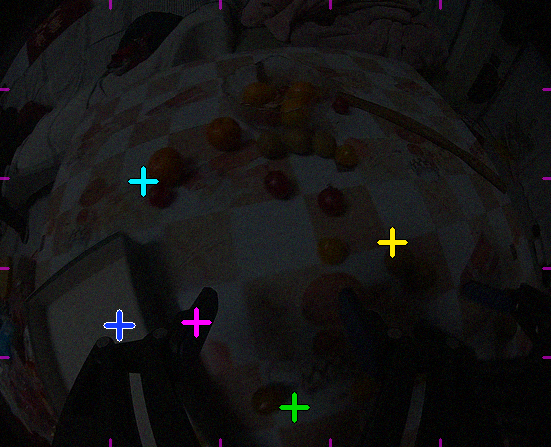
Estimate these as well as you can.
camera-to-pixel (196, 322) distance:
8.4 centimeters
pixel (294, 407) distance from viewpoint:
12.3 centimeters
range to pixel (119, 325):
13.7 centimeters
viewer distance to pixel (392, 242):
17.2 centimeters
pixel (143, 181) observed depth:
19.4 centimeters
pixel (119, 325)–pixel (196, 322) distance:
12.4 centimeters
